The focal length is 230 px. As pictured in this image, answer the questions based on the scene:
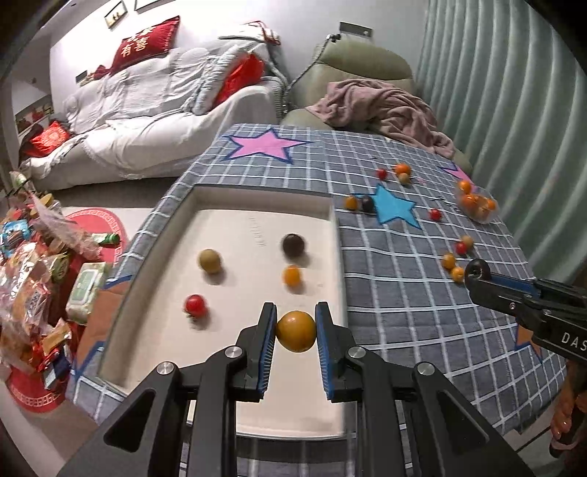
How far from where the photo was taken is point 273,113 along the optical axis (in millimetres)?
855

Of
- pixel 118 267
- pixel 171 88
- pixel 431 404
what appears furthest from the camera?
pixel 171 88

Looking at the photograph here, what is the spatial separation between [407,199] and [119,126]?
169.4 centimetres

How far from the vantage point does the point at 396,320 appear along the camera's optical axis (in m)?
0.220

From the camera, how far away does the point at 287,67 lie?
4.147 ft

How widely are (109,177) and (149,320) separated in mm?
1521

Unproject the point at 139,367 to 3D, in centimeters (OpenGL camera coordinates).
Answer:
(-14.9, -11.2, -15.7)

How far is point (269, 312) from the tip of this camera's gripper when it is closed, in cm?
2.6

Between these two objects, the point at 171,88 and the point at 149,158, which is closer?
the point at 149,158

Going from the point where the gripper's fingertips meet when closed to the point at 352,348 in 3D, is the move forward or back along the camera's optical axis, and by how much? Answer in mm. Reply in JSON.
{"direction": "back", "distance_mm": 50}

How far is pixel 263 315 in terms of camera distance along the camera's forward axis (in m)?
0.105

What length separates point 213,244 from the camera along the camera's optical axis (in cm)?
27.0

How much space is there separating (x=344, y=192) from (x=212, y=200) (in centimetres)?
22.0

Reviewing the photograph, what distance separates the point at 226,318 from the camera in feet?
0.676

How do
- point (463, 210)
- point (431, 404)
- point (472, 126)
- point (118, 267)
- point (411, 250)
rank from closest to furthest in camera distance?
point (431, 404) < point (118, 267) < point (411, 250) < point (463, 210) < point (472, 126)

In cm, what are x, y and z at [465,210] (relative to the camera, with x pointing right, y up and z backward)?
(36.0, 8.7, -37.9)

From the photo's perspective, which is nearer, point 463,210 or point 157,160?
point 463,210

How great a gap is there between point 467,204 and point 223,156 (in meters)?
0.535

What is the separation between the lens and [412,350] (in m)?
0.196

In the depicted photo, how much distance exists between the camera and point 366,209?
1.120 feet

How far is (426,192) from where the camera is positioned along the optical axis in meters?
0.424

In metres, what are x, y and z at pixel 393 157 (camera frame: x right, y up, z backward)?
(0.262, 0.252, -0.534)

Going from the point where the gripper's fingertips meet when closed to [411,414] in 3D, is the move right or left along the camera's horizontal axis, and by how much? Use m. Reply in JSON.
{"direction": "right", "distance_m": 0.039}

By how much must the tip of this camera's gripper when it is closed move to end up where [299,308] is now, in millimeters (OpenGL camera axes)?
(4, -22, -92)

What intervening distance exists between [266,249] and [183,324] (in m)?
0.129

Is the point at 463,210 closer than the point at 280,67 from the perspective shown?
Yes

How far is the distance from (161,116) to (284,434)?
1.558 meters
